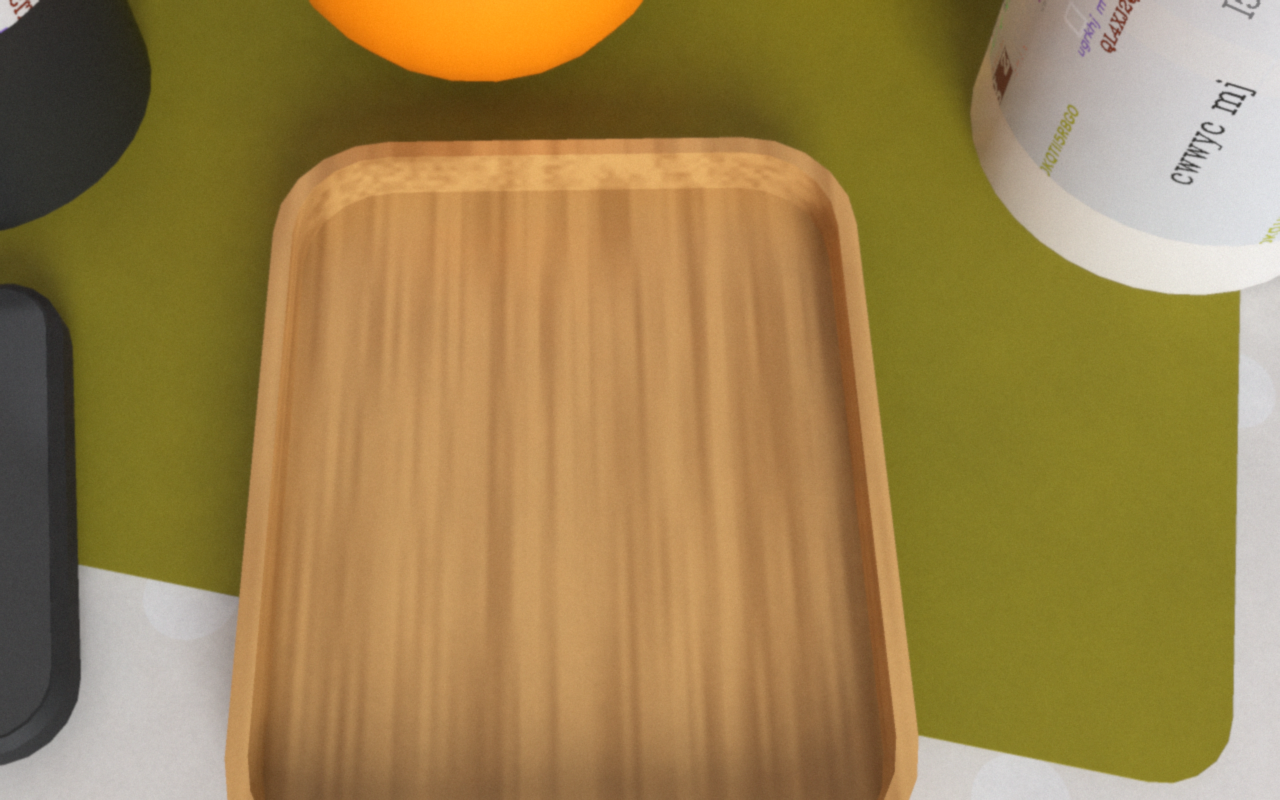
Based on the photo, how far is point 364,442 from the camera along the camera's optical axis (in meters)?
0.226

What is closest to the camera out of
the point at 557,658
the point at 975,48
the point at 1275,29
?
the point at 1275,29

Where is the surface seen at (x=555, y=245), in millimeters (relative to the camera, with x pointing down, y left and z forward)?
(-26, 14, 243)

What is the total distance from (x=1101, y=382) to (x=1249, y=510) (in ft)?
0.098

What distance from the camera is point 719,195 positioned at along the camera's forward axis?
9.76 inches

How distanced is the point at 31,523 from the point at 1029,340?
158 mm

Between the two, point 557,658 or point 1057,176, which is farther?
point 1057,176

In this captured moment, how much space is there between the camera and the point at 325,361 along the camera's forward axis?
23.2 cm

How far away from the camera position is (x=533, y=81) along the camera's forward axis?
26.2 centimetres

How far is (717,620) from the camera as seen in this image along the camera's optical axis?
0.214 m

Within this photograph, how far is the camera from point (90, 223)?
24.6 cm

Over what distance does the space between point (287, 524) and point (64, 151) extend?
0.245ft

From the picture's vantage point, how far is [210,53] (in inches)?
10.35

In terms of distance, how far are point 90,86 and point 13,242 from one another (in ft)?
0.099

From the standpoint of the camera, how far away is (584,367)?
233mm

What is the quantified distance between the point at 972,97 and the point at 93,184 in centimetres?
15.4

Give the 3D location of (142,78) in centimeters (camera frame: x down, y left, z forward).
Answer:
(-5.6, 8.6, 25.4)

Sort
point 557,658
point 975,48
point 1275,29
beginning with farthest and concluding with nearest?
point 975,48
point 557,658
point 1275,29

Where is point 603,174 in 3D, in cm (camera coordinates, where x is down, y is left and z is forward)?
(-3.8, 0.6, 24.4)

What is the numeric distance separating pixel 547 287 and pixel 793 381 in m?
0.043

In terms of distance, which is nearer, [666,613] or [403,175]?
[666,613]

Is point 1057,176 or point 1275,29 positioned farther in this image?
point 1057,176

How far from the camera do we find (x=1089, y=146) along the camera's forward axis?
0.225 metres
